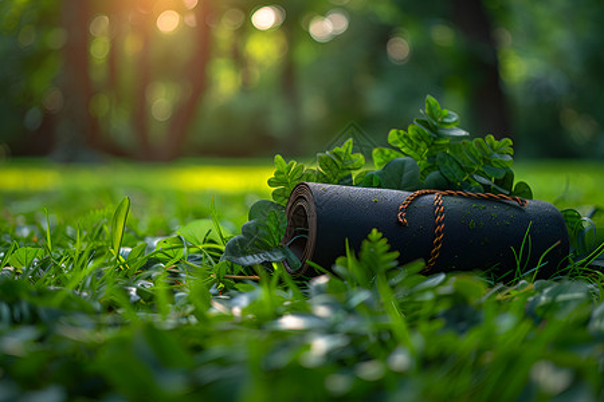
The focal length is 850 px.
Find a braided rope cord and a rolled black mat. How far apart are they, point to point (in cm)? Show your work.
Braided rope cord: pixel (442, 213), depth ≈ 165.6 cm
Rolled black mat: pixel (416, 239), depth ≈ 162.9 cm
Difference across the image ≈ 7.2 cm
Depth difference = 165.6 − 162.9 = 2.7 cm
Total distance = √(difference across the image² + depth difference²) = √(7.2² + 2.7²) = 7.7 cm
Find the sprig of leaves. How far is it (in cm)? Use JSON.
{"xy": [453, 154], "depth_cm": 184.0}
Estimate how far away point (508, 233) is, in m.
1.68
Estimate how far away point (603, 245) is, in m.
1.74
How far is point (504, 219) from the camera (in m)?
1.69
